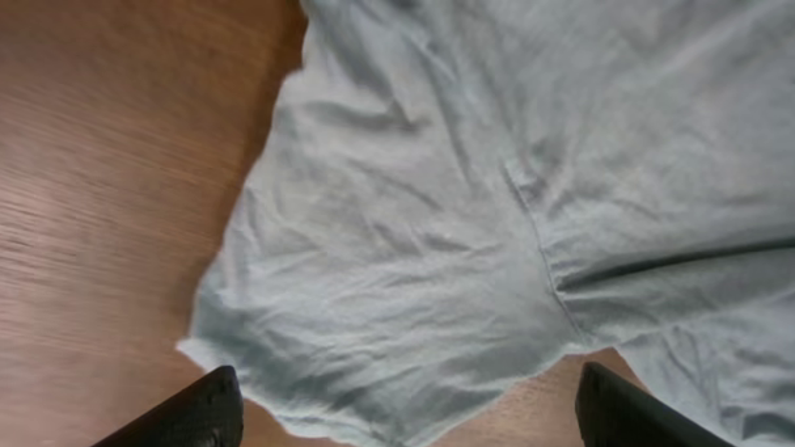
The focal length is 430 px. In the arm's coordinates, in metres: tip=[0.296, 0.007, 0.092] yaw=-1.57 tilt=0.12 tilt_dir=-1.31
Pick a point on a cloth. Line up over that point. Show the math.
Cloth: at (537, 190)
Going straight down, the gripper lands at: (384, 216)
Gap right in the picture ~ 0.069 m
Gap up in the picture ~ 0.011 m
Picture right, in the arm's axes = (cos(yaw), sin(yaw)) = (cos(-1.57), sin(-1.57)) = (0.001, -1.000)
Picture up, in the arm's axes = (-sin(yaw), cos(yaw)) = (1.000, 0.001)
Move = gap right * picture right + gap up * picture up = 0.069 * (0.001, -1.000) + 0.011 * (1.000, 0.001) = (0.011, -0.069) m
New position = tip + move = (0.296, 0.007) + (0.011, -0.069) = (0.307, -0.062) m
Distance to move = sqrt(0.011**2 + (-0.069)**2) = 0.070 m
Already lined up (within 0.02 m)? 0.070 >= 0.02, so no
